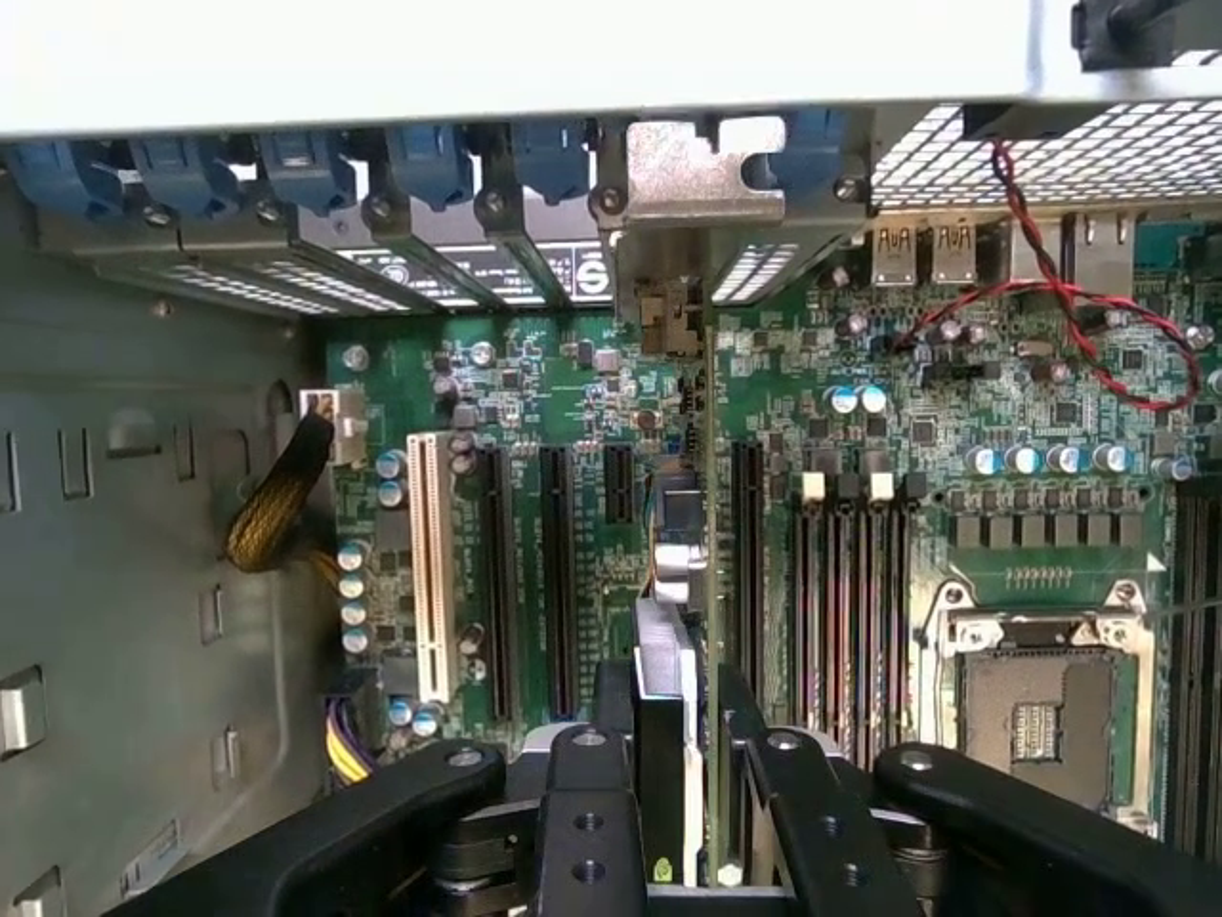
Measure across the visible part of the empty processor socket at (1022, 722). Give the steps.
Actual size ~ 4.9 cm
Edge pixels: (962, 718), (1110, 730)
Size in pixels = sqrt((1110 - 962)**2 + (730 - 718)**2) = 148 px
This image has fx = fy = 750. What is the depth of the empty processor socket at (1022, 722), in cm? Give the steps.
Distance from the camera = focal length * actual size / size in pixels = 750 * 4.9 / 148 = 24.8 cm
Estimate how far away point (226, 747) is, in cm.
19.5
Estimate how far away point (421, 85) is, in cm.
8.9
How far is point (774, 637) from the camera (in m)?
0.25
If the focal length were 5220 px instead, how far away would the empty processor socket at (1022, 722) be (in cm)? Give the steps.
Distance from the camera = focal length * actual size / size in pixels = 5220 * 4.9 / 148 = 172.8 cm
